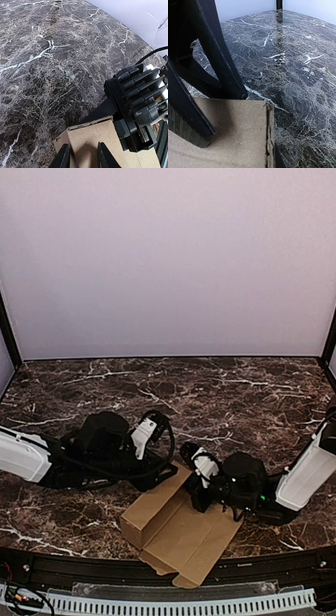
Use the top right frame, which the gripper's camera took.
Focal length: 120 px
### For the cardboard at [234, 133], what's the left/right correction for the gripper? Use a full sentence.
With respect to the gripper tips, the lateral displacement of the cardboard at [234, 133] is 1.4 centimeters left.

